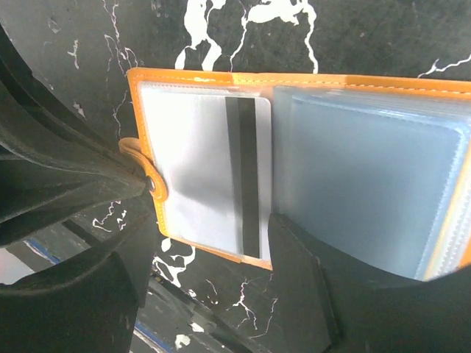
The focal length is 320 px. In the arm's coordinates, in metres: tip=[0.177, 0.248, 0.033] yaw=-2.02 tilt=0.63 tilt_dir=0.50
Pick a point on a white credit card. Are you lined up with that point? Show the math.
White credit card: pixel (198, 165)
Spot straight below the gripper: (227, 204)
Error right in the picture ≈ -0.016 m
Error up in the picture ≈ 0.019 m
Picture right, in the arm's axes = (cos(yaw), sin(yaw)) = (cos(-2.02), sin(-2.02)) = (-0.434, -0.901)
Picture up, in the arm's axes = (-sin(yaw), cos(yaw)) = (0.901, -0.434)
Move = error right · picture right + error up · picture up = -0.016 · (-0.434, -0.901) + 0.019 · (0.901, -0.434) = (0.024, 0.006) m
New position = tip + move = (0.177, 0.248) + (0.024, 0.006) = (0.201, 0.254) m
Distance to move = √(0.024² + 0.006²) = 0.025 m
Lined up (within 0.02 m)? 0.025 ≥ 0.02, so no
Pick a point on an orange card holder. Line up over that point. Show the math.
Orange card holder: pixel (316, 79)
Spot straight below the gripper: (227, 204)
Error right in the picture ≈ 0.033 m
Error up in the picture ≈ 0.065 m
Picture right, in the arm's axes = (cos(yaw), sin(yaw)) = (cos(-2.02), sin(-2.02)) = (-0.434, -0.901)
Picture up, in the arm's axes = (-sin(yaw), cos(yaw)) = (0.901, -0.434)
Move = error right · picture right + error up · picture up = 0.033 · (-0.434, -0.901) + 0.065 · (0.901, -0.434) = (0.044, -0.058) m
New position = tip + move = (0.177, 0.248) + (0.044, -0.058) = (0.221, 0.190) m
Distance to move = √(0.044² + (-0.058)²) = 0.073 m
Lined up before moving (within 0.02 m)? 0.073 ≥ 0.02, so no
